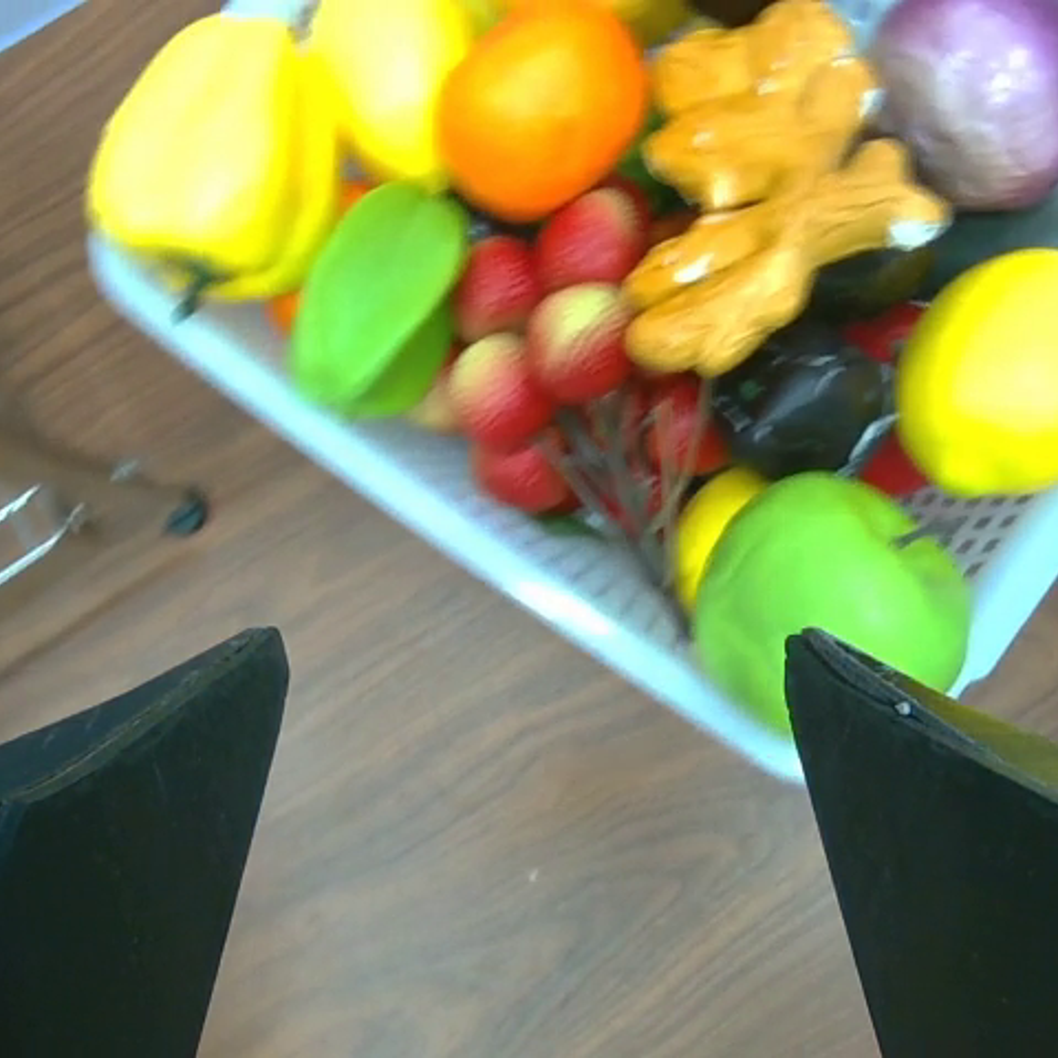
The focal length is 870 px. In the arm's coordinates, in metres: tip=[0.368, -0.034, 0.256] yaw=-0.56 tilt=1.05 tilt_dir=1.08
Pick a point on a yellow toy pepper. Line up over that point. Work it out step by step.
Yellow toy pepper: at (214, 177)
Spot straight below the gripper: (598, 675)
Error right in the picture ~ -0.113 m
Error up in the picture ~ 0.154 m
Picture right, in the arm's axes = (cos(yaw), sin(yaw)) = (cos(-0.56), sin(-0.56)) = (0.847, -0.531)
Picture up, in the arm's axes = (-sin(yaw), cos(yaw)) = (0.531, 0.847)
Move = error right * picture right + error up * picture up = -0.113 * (0.847, -0.531) + 0.154 * (0.531, 0.847) = (-0.014, 0.190) m
Target = tip + move = (0.368, -0.034) + (-0.014, 0.190) = (0.354, 0.156) m
Distance to move = sqrt((-0.014)**2 + 0.190**2) = 0.191 m
Already lined up (within 0.02 m)? 0.191 >= 0.02, so no
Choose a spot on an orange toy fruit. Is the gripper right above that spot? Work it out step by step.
Orange toy fruit: at (543, 109)
Spot straight below the gripper: (598, 675)
Error right in the picture ~ -0.008 m
Error up in the picture ~ 0.172 m
Picture right, in the arm's axes = (cos(yaw), sin(yaw)) = (cos(-0.56), sin(-0.56)) = (0.847, -0.531)
Picture up, in the arm's axes = (-sin(yaw), cos(yaw)) = (0.531, 0.847)
Move = error right * picture right + error up * picture up = -0.008 * (0.847, -0.531) + 0.172 * (0.531, 0.847) = (0.085, 0.150) m
Target = tip + move = (0.368, -0.034) + (0.085, 0.150) = (0.453, 0.116) m
Distance to move = sqrt(0.085**2 + 0.150**2) = 0.172 m
Lined up (within 0.02 m)? 0.172 >= 0.02, so no
